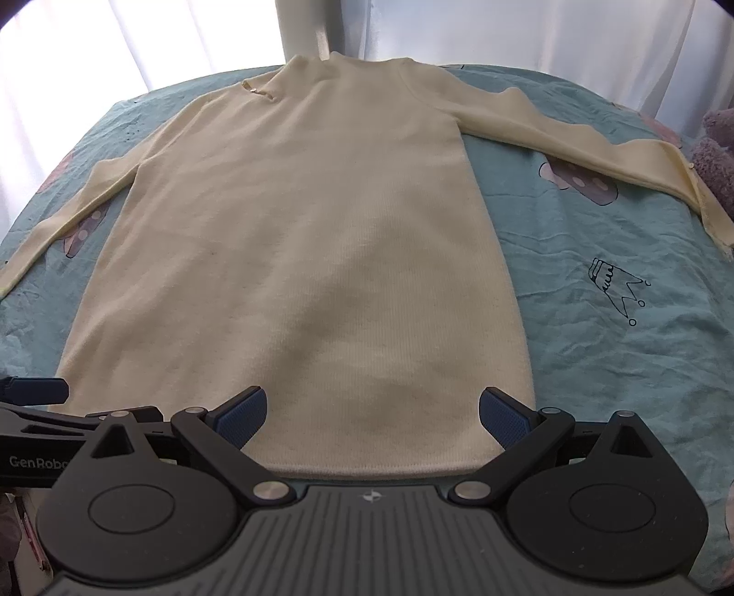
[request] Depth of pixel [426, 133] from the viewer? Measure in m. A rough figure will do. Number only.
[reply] 0.31
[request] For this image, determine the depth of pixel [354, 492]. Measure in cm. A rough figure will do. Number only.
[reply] 6
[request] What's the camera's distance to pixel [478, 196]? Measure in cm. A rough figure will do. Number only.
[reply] 27
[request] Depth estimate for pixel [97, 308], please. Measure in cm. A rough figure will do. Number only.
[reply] 24
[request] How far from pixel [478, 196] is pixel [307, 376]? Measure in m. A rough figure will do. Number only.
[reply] 0.20
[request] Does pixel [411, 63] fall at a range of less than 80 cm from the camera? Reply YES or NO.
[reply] YES
